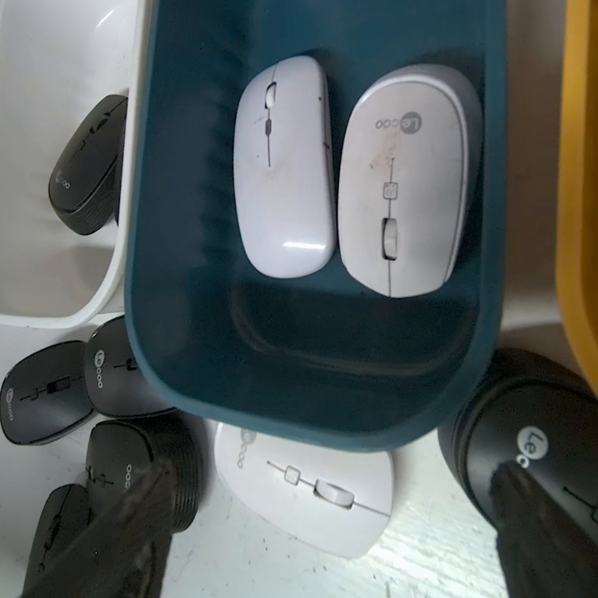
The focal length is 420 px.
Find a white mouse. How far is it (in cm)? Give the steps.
Location: (296, 497)
Edges: (222, 480), (391, 509)
Span in pixels = √((391 - 222)² + (509 - 480)²) = 171 px
Physical span ≈ 8.1 cm
Depth = focal length × physical span / span in pixels = 420 × 8.1 / 171 = 19.9 cm
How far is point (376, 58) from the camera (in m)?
0.22
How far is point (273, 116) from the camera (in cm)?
21.4
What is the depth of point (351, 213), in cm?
18.9
